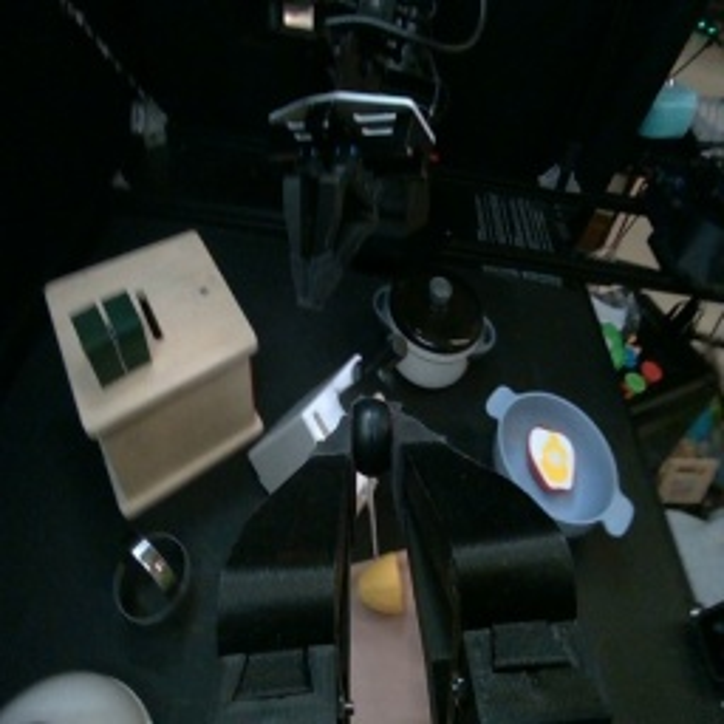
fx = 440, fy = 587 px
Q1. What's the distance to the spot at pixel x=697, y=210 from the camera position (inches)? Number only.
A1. 26.4

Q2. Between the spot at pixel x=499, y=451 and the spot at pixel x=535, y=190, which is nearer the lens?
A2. spot at pixel x=499, y=451

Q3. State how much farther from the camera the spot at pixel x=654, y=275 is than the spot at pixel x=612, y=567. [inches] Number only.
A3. 9.9

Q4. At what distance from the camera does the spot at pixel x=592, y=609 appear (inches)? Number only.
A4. 16.2

